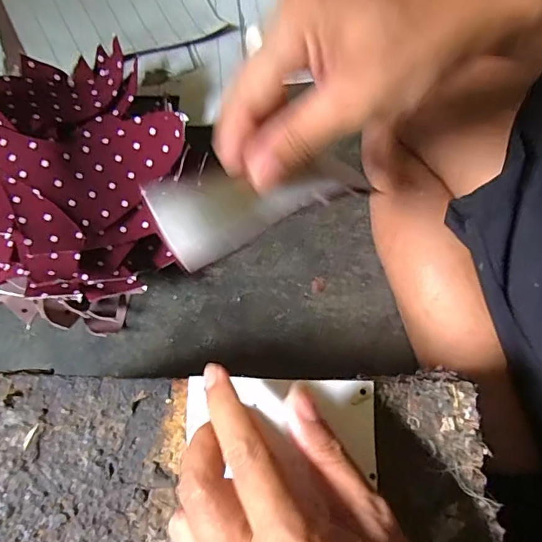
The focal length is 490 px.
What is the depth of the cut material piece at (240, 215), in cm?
26.6
